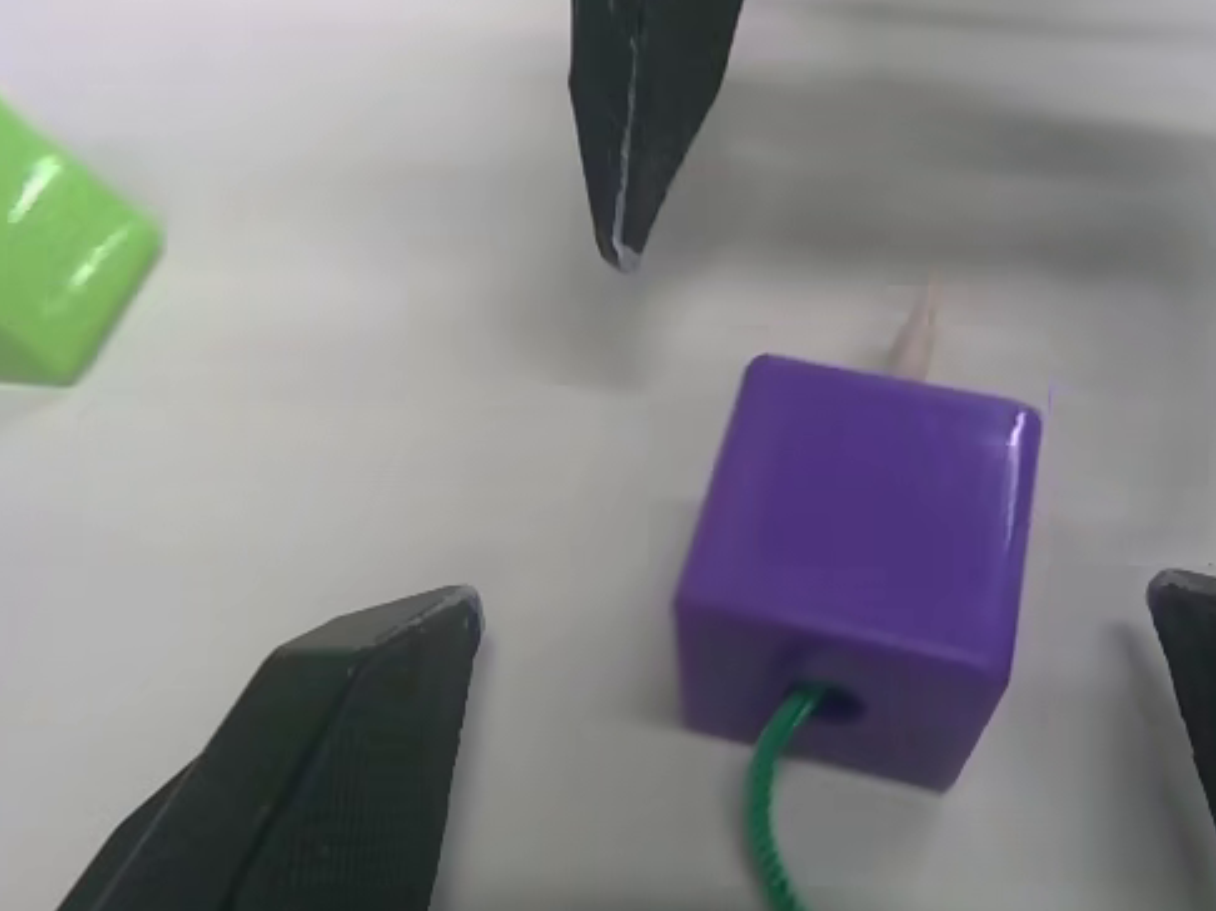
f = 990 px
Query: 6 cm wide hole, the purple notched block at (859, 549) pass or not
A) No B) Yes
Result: B)
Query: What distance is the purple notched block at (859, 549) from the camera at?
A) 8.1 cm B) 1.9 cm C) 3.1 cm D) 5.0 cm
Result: A)
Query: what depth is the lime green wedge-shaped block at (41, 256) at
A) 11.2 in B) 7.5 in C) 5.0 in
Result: C)
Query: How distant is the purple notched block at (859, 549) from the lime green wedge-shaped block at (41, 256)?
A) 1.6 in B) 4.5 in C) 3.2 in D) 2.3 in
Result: B)
